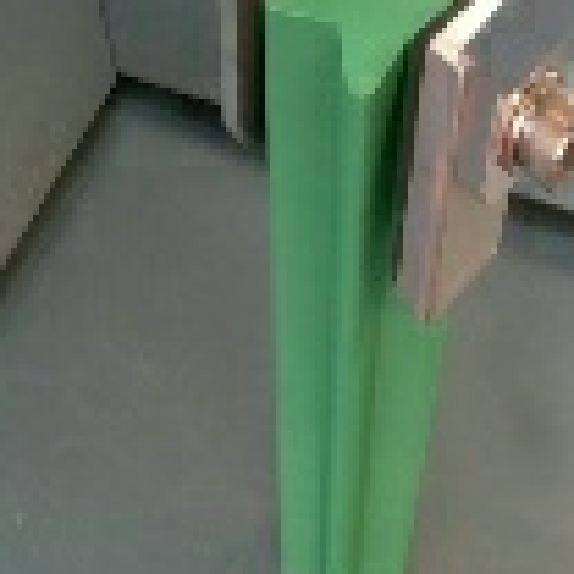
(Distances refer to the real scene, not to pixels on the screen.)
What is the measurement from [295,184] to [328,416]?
0.045m

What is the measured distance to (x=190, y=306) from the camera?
0.305 metres

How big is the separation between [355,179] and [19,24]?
8.99 inches

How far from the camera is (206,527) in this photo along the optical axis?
0.260 meters

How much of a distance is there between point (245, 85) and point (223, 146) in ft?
0.643

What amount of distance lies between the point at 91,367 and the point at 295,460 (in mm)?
115

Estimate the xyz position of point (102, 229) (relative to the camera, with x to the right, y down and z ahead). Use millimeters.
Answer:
(-69, -16, 326)

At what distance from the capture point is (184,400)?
28.5cm

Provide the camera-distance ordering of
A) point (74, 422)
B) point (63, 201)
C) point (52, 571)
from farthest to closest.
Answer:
point (63, 201) > point (74, 422) > point (52, 571)

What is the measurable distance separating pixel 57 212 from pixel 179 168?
48mm

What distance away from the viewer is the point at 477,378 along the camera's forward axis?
28.4cm

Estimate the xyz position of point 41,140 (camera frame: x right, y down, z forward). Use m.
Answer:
(-0.092, -0.041, 0.327)

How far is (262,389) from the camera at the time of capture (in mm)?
285

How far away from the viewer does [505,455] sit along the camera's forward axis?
0.268 m

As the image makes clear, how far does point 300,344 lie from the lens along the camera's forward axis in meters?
0.177

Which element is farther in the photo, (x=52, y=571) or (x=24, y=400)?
(x=24, y=400)

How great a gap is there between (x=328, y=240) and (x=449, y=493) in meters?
0.124

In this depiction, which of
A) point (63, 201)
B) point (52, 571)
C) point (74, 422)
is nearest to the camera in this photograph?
point (52, 571)

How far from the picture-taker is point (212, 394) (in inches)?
11.21

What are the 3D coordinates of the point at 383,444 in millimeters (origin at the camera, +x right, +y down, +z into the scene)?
(22, 27, 194)

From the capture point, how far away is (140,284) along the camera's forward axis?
1.020ft

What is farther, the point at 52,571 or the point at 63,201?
the point at 63,201

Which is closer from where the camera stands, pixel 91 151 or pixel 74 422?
pixel 74 422
